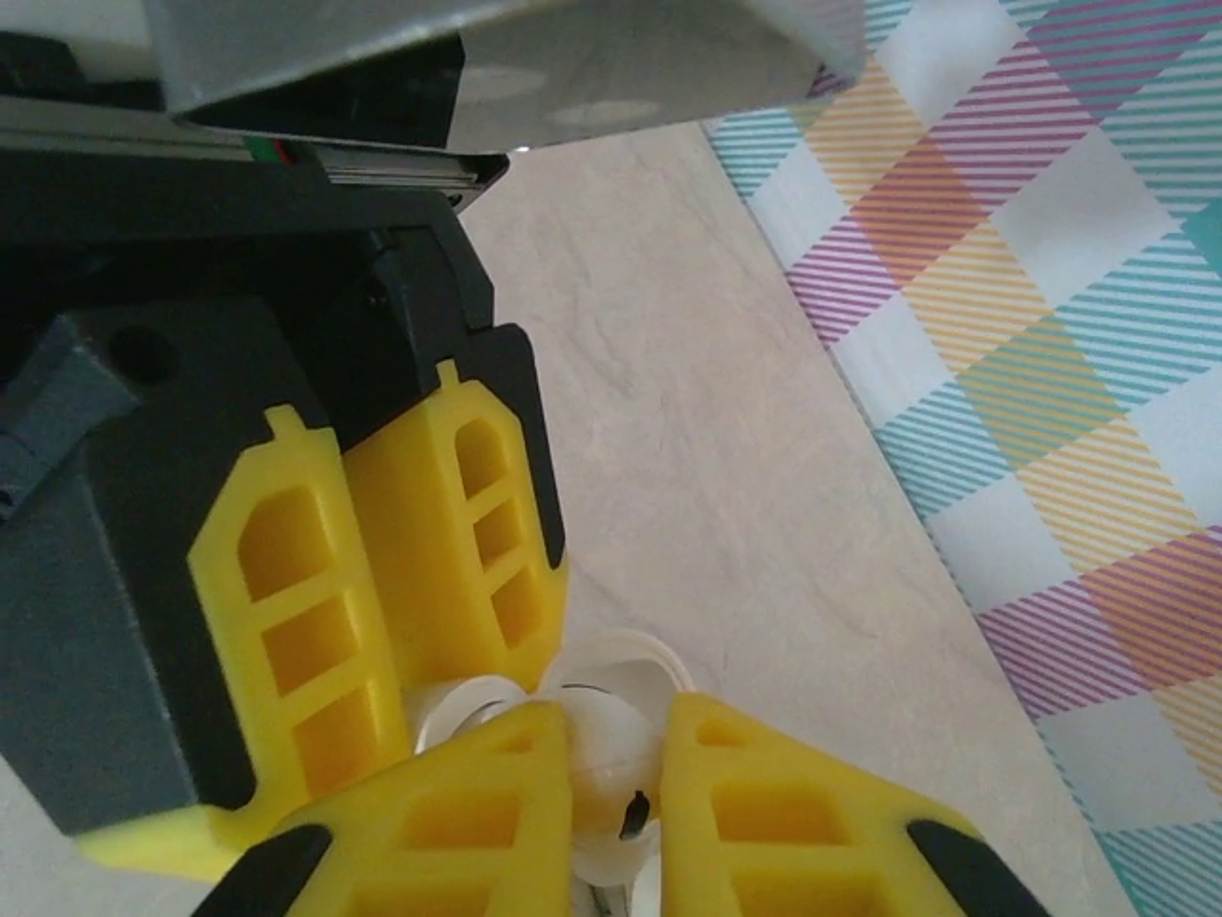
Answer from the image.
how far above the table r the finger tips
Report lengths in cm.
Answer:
The tips are 28.2 cm up.
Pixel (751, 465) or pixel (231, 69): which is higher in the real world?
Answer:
It's pixel (231, 69).
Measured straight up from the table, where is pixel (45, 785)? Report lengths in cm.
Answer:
It's 25.8 cm up.
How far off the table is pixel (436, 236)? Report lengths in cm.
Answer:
Its height is 29.6 cm.
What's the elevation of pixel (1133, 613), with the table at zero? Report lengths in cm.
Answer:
It's 9.8 cm up.
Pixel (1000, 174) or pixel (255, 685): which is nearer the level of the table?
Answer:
It's pixel (1000, 174).
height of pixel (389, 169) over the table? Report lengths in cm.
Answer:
It's 29.4 cm up.
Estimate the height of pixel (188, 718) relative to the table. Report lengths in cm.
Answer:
Its height is 28.9 cm.
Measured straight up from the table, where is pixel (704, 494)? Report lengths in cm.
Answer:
It's 0.0 cm up.
